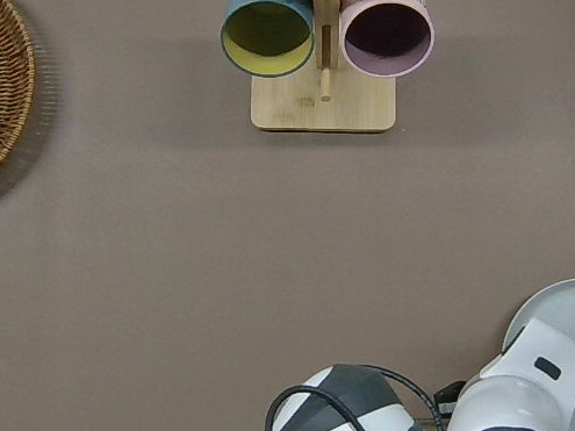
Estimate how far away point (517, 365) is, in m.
0.641
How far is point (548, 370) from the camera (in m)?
0.639
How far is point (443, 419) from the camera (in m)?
0.751
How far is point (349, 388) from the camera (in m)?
0.565
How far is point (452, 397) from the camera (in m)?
0.801
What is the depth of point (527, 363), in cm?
64.1
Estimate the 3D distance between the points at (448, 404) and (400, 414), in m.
0.187
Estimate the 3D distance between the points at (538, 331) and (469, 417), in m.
0.145
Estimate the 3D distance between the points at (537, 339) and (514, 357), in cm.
2.4
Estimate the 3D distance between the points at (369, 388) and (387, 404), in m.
0.018
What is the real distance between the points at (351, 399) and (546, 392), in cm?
16.3
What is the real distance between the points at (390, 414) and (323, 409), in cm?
5.2
